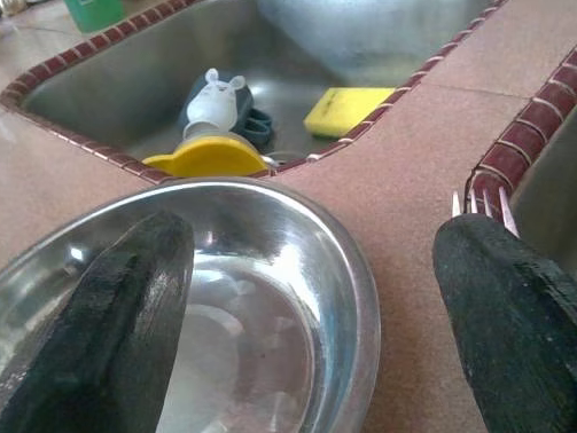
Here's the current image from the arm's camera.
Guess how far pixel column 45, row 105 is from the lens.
475 mm
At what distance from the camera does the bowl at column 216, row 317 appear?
170 mm
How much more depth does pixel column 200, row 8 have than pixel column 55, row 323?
512 mm
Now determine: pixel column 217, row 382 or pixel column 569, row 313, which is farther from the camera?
pixel column 217, row 382
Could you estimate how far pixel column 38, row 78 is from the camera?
479 mm
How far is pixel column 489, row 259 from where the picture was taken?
78 mm
